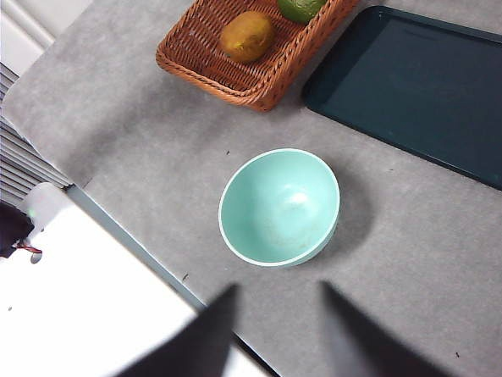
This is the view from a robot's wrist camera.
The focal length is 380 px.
The alignment correction needed for the dark tray at (446, 92) in the gripper's own frame is 178 mm right and 33 mm up.
In the gripper's forward direction, the gap from the tips to the dark tray at (446, 92) measures 314 mm.
